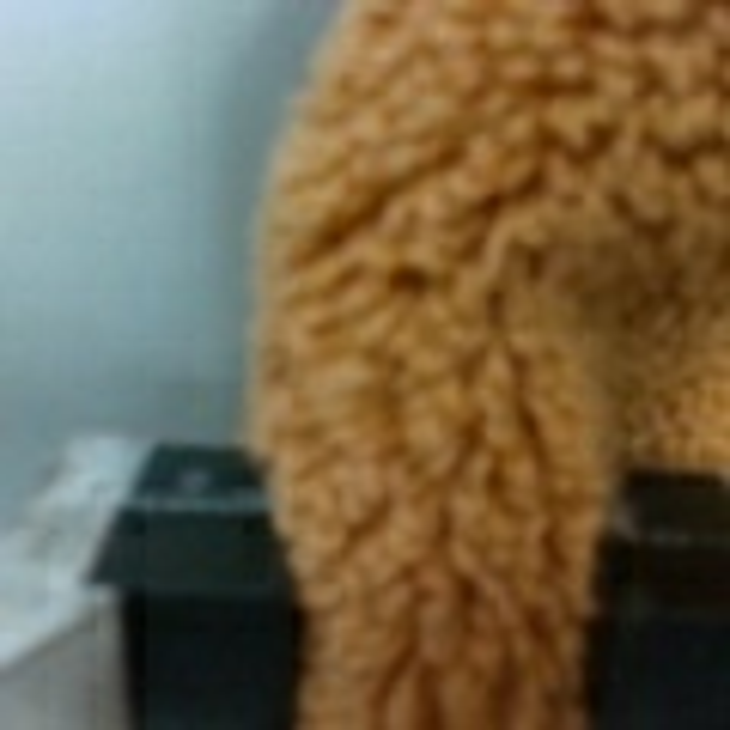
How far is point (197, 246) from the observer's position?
2.59 inches

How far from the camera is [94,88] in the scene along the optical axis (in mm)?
61

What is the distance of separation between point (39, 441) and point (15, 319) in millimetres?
10

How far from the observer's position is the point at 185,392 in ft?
0.231

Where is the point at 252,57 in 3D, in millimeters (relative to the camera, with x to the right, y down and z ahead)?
(-9, -22, 60)

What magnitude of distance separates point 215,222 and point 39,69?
0.047 feet

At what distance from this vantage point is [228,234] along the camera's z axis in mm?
65

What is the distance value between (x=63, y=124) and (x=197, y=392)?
0.069 ft

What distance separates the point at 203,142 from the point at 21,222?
14mm

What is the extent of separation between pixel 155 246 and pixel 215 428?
0.049 feet

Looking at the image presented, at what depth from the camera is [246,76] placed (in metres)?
0.061

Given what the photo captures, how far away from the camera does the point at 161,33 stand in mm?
60

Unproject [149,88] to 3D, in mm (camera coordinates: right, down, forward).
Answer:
(-16, -20, 61)

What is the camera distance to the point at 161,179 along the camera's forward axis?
0.064 metres

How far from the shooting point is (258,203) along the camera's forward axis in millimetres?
64

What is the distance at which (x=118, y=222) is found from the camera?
0.213ft

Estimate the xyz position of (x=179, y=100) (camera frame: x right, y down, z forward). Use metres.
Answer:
(-0.014, -0.019, 0.062)
